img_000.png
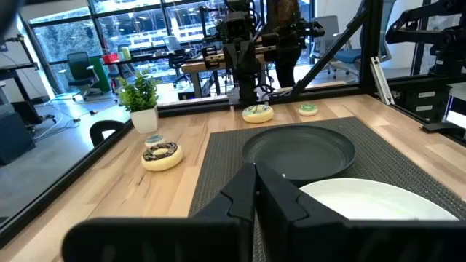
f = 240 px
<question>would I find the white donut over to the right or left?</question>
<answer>Left</answer>
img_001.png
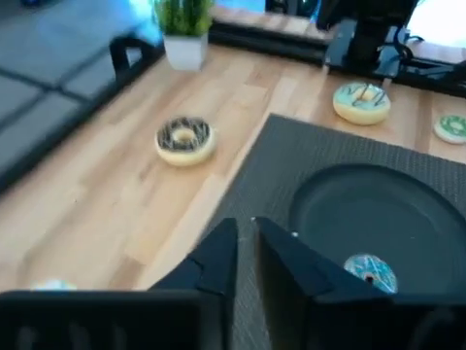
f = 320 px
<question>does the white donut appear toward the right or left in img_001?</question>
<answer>Right</answer>
